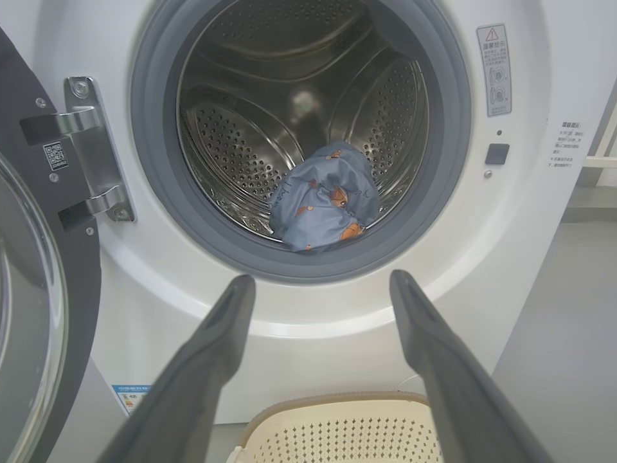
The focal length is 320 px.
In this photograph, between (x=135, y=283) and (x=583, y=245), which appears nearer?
(x=135, y=283)

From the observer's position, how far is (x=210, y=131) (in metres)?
0.668

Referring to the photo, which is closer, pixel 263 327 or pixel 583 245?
pixel 263 327

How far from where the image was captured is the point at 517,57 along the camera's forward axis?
27.8 centimetres

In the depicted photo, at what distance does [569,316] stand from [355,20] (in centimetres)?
85.6

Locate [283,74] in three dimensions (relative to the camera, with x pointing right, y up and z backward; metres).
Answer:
(-0.044, 0.298, -0.613)

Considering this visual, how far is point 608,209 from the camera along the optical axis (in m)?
1.200

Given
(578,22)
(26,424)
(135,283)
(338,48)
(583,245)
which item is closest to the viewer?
(26,424)

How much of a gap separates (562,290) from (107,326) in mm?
1069

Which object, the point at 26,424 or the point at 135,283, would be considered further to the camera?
the point at 135,283

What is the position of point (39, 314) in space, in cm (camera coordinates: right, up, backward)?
(-17.0, -5.3, -20.2)

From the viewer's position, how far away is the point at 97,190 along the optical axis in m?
0.313

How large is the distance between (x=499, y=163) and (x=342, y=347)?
0.301 metres

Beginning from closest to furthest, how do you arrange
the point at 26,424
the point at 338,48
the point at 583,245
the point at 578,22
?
the point at 26,424 < the point at 578,22 < the point at 338,48 < the point at 583,245

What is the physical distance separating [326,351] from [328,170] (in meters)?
0.249

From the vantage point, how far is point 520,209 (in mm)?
330

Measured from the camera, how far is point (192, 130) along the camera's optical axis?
667mm

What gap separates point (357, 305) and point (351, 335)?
41mm

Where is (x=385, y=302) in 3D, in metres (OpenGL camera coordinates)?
(0.105, -0.096, -0.409)

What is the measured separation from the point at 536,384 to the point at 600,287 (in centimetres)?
50.9

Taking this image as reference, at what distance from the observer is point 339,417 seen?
431 millimetres

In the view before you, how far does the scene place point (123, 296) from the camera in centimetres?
37.7

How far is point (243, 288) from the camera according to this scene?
0.096 m
